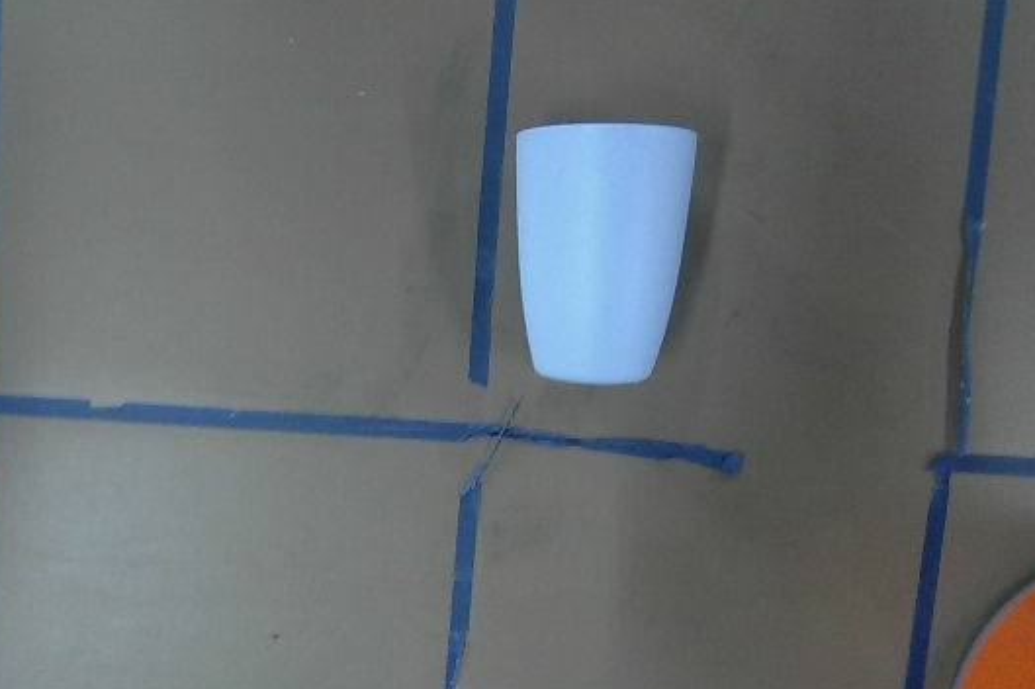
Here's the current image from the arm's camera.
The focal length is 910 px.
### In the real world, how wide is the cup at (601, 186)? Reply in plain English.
Probably around 6.9 centimetres.

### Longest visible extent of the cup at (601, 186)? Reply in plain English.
10.8 centimetres or so.

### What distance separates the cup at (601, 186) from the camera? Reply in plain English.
It's roughly 37.2 centimetres from the lens.

